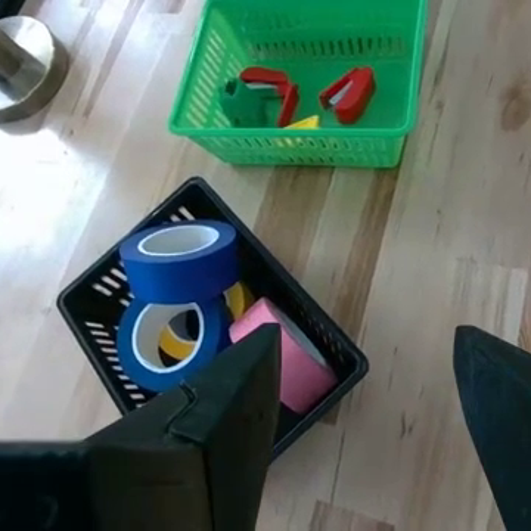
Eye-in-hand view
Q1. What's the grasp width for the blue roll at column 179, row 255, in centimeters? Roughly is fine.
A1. Around 6 centimeters.

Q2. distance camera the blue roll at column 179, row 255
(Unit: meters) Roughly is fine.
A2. Around 0.25 meters.

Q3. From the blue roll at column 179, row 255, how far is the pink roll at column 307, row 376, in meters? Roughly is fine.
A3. Around 0.09 meters.

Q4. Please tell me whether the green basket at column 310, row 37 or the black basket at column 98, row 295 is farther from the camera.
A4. The green basket.

